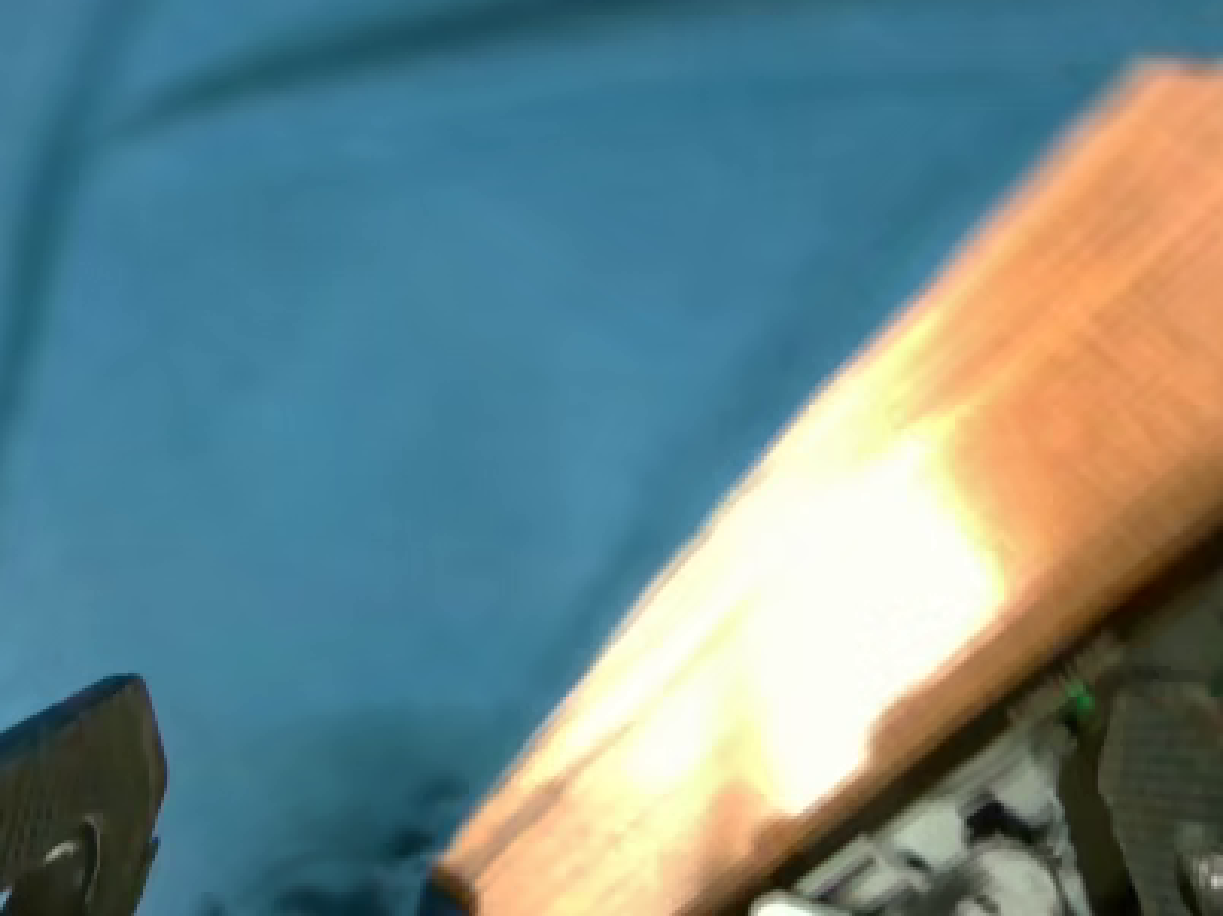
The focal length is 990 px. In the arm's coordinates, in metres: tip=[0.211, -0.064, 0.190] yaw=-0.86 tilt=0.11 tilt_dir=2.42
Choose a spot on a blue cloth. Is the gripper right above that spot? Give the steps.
Blue cloth: pixel (330, 184)
Spot straight below the gripper: (739, 182)
Error right in the image ≈ -0.120 m
Error up in the image ≈ -0.005 m
Image right, in the arm's axes = (cos(yaw), sin(yaw)) = (cos(-0.86), sin(-0.86)) = (0.652, -0.758)
Image up, in the arm's axes = (-sin(yaw), cos(yaw)) = (0.758, 0.652)
Move = error right · image right + error up · image up = -0.120 · (0.652, -0.758) + (-0.005) · (0.758, 0.652) = (-0.082, 0.088) m
Goal = tip + move = (0.211, -0.064) + (-0.082, 0.088) = (0.129, 0.024) m
Length of the move = √((-0.082)² + 0.088²) = 0.120 m
Lined up (within 0.02 m)? 0.120 ≥ 0.02, so no
